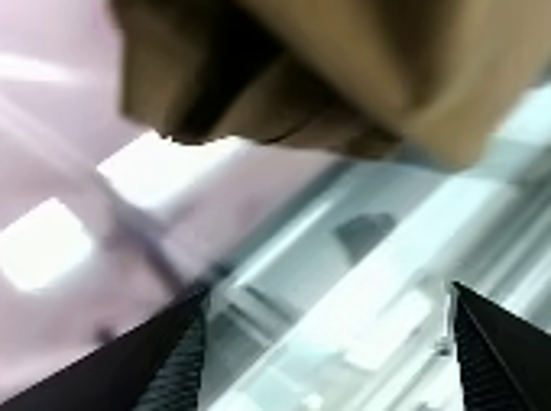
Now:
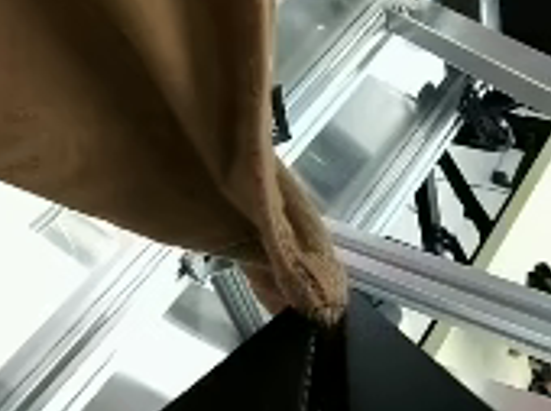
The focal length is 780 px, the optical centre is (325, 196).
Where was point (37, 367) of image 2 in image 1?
out of view
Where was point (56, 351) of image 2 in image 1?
out of view
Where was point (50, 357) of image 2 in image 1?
out of view
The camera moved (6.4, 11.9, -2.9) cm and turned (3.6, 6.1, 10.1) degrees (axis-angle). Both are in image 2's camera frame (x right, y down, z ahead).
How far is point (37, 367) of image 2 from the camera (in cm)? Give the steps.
Same point in image 1: out of view, so can't triangulate
Depth by eye ≈ 33.2 cm
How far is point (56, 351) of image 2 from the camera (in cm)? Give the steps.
Same point in image 1: out of view, so can't triangulate
Depth by eye ≈ 33.9 cm
